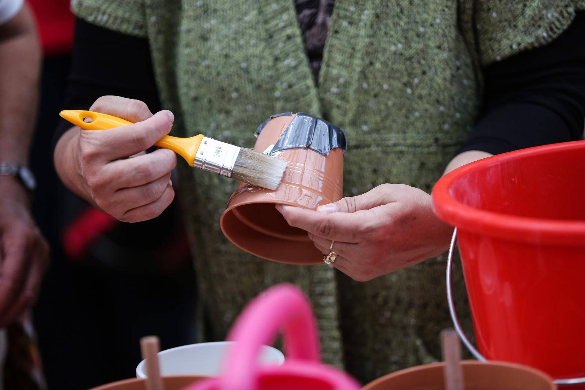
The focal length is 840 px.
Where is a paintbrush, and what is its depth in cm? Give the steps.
Location: (199, 152)
Endpoints: (61, 111), (282, 176)
Span in the image = √((282 − 61)² + (176 − 111)²) = 230 px
True span ≈ 19.1 cm
Distance = focal length × true span / span in the image = 840 × 19.1 / 230 = 69.8 cm
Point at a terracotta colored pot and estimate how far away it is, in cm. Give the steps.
Location: (294, 188)
Endpoints: (257, 255), (319, 119)
Span in the image = √((319 − 257)² + (255 − 119)²) = 149 px
True span ≈ 12.9 cm
Distance = focal length × true span / span in the image = 840 × 12.9 / 149 = 72.7 cm
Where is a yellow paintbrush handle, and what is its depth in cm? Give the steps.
Location: (115, 121)
Endpoints: (61, 112), (198, 148)
Span in the image = √((198 − 61)² + (148 − 112)²) = 142 px
True span ≈ 11.8 cm
Distance = focal length × true span / span in the image = 840 × 11.8 / 142 = 69.8 cm
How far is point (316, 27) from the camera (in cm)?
86.2
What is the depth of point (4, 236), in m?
0.96
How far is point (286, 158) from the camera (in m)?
0.71
